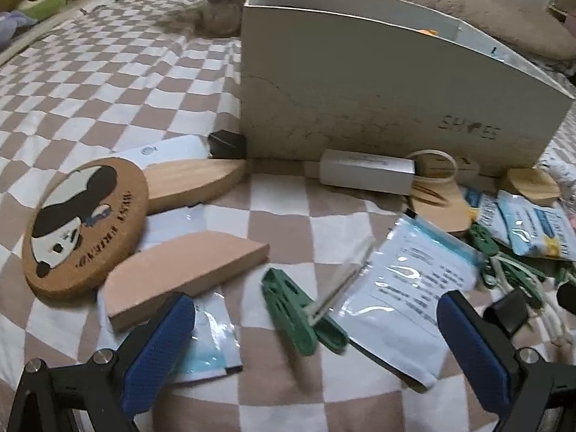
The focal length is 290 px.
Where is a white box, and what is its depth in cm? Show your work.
Position in the image: (343, 169)
Opposite edges: (319, 166), (413, 177)
Size in pixels = sqrt((413 - 319)^2 + (177 - 166)^2) = 95 px
Physical size ≈ 6.5 cm
Distance from the camera = focal length * physical size / size in pixels = 290 * 6.5 / 95 = 19.8 cm
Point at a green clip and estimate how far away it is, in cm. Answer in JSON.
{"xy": [285, 299], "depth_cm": 12.5}
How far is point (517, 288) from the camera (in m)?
0.14
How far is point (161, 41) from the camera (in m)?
0.37
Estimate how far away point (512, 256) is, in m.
0.19
